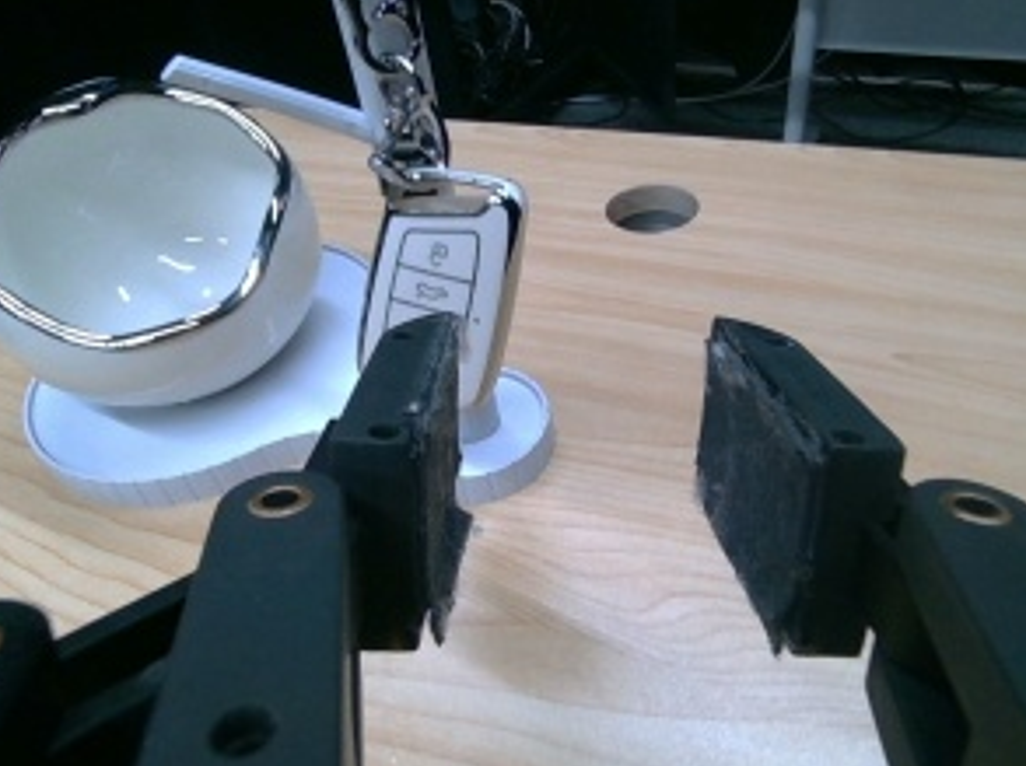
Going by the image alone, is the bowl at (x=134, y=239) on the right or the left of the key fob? Left
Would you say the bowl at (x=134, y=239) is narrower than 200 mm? Yes
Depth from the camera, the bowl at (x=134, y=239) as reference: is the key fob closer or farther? Closer
